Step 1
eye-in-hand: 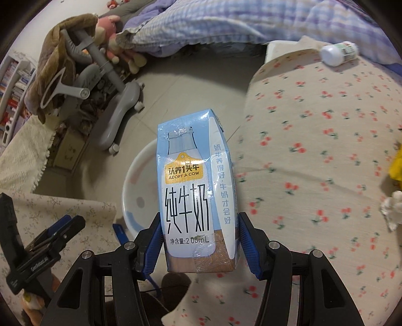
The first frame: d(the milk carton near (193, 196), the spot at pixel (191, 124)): 55 mm
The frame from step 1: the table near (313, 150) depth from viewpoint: 131 mm
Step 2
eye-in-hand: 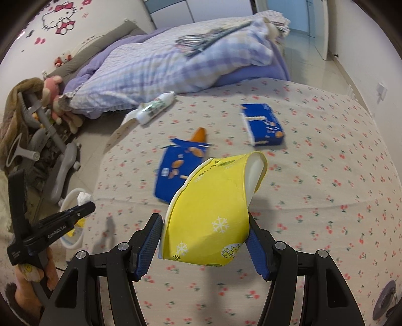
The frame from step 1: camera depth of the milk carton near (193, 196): 101 mm
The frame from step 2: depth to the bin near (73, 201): 371 mm
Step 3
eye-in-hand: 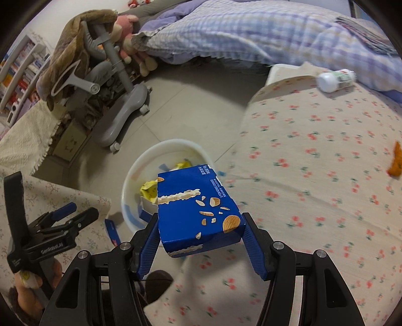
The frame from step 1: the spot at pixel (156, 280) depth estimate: 505 mm
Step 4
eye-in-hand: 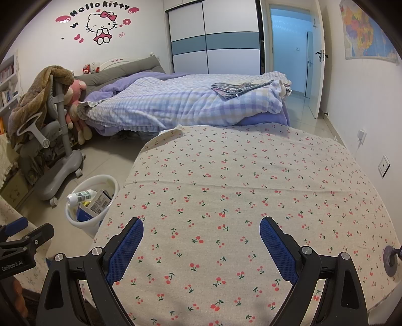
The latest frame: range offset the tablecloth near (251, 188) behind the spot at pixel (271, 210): 47 mm
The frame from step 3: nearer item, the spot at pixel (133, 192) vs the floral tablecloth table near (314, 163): the floral tablecloth table near (314, 163)
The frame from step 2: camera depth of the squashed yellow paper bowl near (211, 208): 96 mm
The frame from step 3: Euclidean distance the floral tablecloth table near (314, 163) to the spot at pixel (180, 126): 681 mm
